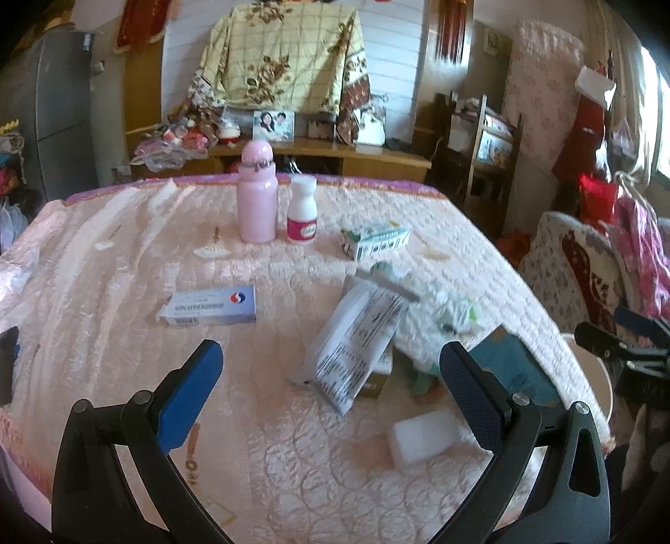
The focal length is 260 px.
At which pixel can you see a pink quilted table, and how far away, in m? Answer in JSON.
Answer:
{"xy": [126, 260], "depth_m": 0.343}

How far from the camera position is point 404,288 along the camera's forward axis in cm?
22.6

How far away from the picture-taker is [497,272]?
1.398 feet

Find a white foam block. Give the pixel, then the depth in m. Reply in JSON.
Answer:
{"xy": [423, 435], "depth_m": 0.169}

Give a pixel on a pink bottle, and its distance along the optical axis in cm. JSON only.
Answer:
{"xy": [256, 193], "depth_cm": 36.1}

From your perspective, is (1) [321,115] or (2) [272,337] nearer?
(2) [272,337]

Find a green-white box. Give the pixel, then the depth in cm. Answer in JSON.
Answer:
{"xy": [375, 241], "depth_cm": 39.6}

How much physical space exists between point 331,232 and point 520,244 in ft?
4.150

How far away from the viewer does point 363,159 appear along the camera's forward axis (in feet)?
4.434

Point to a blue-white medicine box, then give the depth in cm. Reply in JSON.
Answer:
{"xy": [212, 308], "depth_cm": 27.3}

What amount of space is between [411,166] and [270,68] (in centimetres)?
103.1

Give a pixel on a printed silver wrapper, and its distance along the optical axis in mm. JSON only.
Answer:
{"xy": [356, 347], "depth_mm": 204}

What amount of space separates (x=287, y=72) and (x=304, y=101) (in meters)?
0.220

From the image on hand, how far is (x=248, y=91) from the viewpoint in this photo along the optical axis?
3.921 ft

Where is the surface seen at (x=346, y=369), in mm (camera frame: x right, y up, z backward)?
(12, -77, -197)

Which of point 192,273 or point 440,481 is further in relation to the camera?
point 192,273

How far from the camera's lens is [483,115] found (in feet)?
3.444

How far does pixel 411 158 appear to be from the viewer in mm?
1387

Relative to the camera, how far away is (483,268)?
16.98 inches

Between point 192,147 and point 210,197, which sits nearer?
point 210,197

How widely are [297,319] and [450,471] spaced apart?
236mm

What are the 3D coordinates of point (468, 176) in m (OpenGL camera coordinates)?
(0.781, 0.554, -1.251)

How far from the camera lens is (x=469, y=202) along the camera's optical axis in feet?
4.295
